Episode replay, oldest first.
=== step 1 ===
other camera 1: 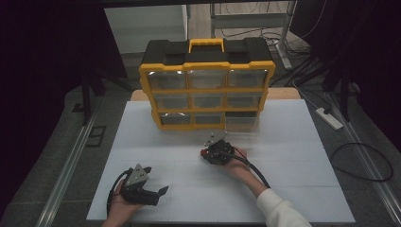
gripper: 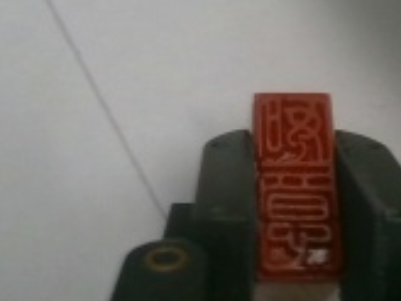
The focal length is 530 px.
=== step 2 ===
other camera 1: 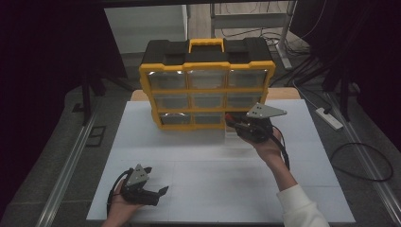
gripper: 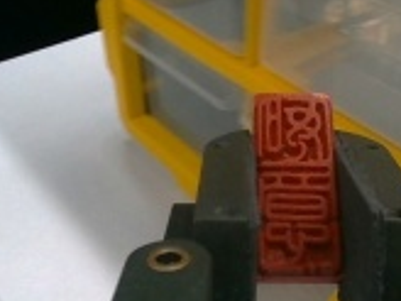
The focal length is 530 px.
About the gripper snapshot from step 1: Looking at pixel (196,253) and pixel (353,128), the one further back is pixel (353,128).
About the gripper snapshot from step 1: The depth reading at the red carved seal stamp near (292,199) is 0.088m.
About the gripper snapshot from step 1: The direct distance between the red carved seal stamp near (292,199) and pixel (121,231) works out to 0.042m.
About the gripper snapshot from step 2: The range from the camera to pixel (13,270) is 0.323m.
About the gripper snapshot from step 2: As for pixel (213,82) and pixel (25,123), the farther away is pixel (25,123).
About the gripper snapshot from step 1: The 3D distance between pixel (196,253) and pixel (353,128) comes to 0.064m.
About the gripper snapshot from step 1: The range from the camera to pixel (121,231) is 0.114m.
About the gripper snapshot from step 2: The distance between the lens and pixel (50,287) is 0.312m.
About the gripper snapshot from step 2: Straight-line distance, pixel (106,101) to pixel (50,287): 0.188m.
